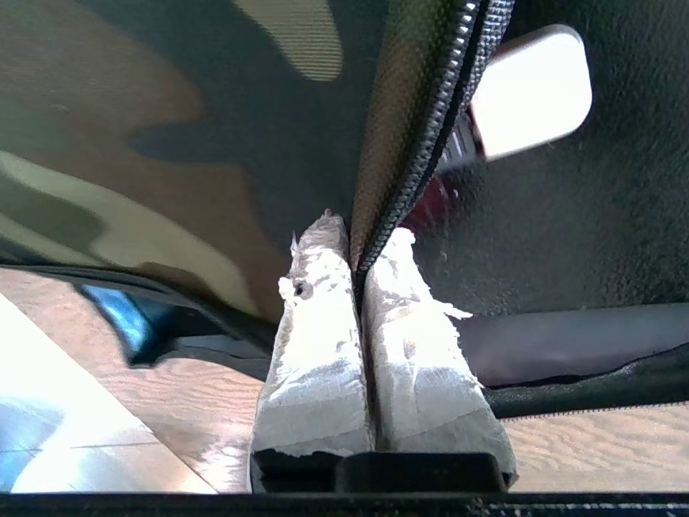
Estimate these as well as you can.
Input: Quick sanity check: the point at (502, 297) more than 700 millimetres out from the camera?
Output: No.
Input: Give a pixel on a black case, and its distance along the optical axis in millimeters.
Output: (613, 187), 289 millimetres
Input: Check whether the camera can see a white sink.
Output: No.
